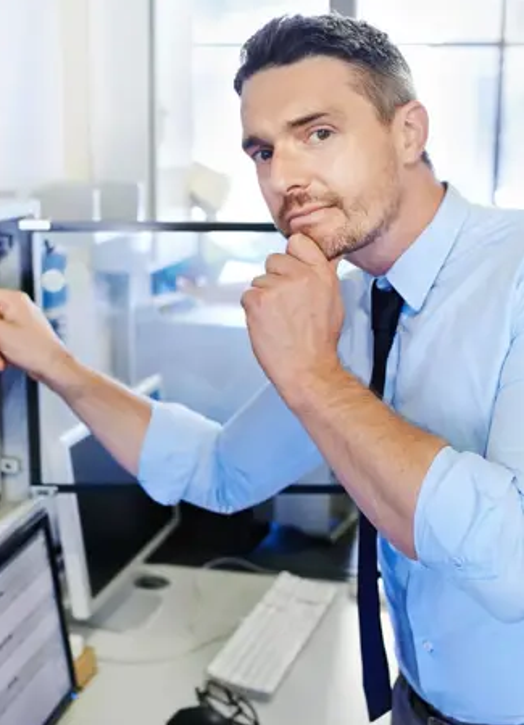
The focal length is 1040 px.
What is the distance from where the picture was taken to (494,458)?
85 cm

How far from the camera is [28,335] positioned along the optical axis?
4.04ft

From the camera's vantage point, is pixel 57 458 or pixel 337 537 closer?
pixel 57 458

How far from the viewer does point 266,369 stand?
0.95 m

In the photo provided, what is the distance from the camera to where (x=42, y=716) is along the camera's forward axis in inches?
54.9

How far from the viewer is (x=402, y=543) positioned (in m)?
0.85

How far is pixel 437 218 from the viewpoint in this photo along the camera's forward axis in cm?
109

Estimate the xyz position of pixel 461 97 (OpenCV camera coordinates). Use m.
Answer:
(0.74, -0.98, 3.95)

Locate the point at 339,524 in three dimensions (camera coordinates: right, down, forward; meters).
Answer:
(0.16, 0.33, 2.13)

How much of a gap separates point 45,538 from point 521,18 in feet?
10.3

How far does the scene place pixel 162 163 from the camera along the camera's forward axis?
8.31ft

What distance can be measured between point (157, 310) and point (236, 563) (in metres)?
0.56

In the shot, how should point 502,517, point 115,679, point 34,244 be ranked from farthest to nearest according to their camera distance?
point 115,679 → point 34,244 → point 502,517

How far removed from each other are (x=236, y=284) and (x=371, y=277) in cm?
67

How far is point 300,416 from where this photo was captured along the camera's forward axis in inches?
35.8

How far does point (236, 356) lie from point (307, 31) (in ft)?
2.89

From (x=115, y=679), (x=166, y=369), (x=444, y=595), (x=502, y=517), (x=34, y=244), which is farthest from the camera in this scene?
(x=166, y=369)

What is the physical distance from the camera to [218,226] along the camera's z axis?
1572 millimetres

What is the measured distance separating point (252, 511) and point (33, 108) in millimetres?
912

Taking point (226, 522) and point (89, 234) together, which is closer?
point (89, 234)

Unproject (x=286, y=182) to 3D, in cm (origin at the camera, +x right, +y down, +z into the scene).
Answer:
(2, -17, 103)

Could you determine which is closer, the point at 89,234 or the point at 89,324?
the point at 89,234

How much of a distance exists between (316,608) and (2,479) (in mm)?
791
